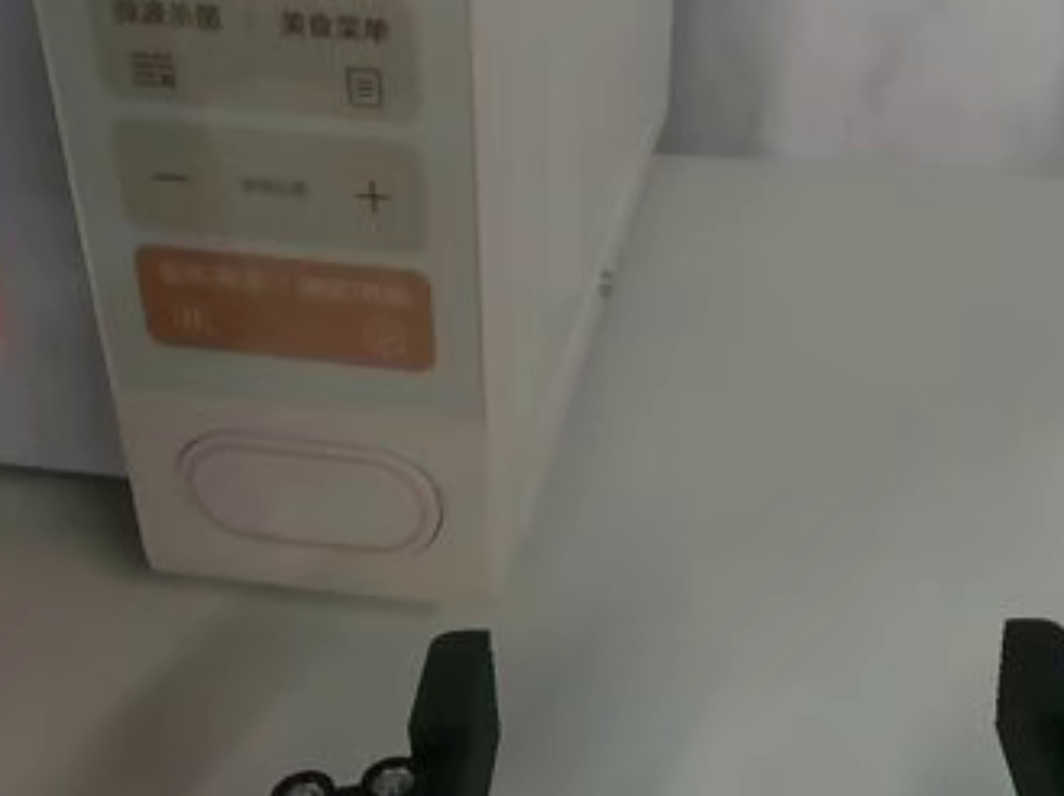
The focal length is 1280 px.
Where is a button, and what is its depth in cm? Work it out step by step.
Location: (308, 499)
Edge pixels: (181, 477), (441, 513)
Size in the image = √((441 − 181)² + (513 − 477)²) = 262 px
Actual size ≈ 5.6 cm
Depth = focal length × actual size / size in the image = 1280 × 5.6 / 262 = 27.4 cm
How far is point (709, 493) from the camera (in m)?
0.340
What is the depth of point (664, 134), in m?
0.594
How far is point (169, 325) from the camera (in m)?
0.250
